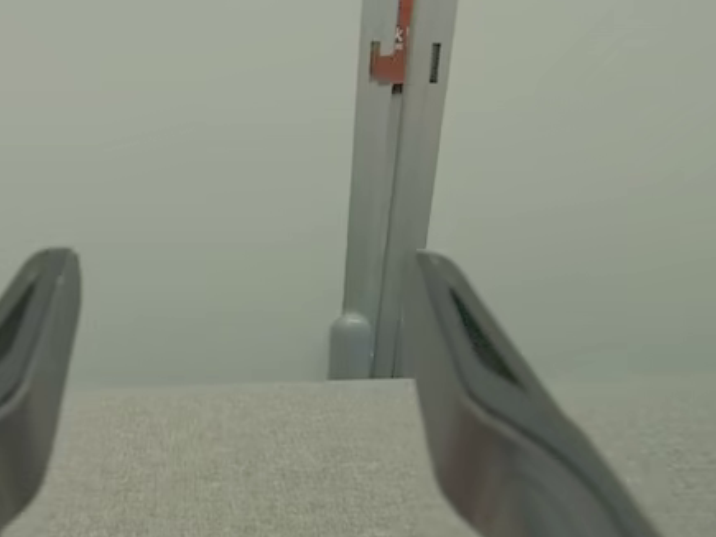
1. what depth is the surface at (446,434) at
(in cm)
~8.8 centimetres.
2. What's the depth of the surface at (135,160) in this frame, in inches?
~26.3 inches.
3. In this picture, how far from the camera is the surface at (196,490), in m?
~0.347 metres.
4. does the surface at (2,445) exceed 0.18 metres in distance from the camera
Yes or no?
No.
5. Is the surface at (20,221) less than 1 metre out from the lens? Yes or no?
Yes.
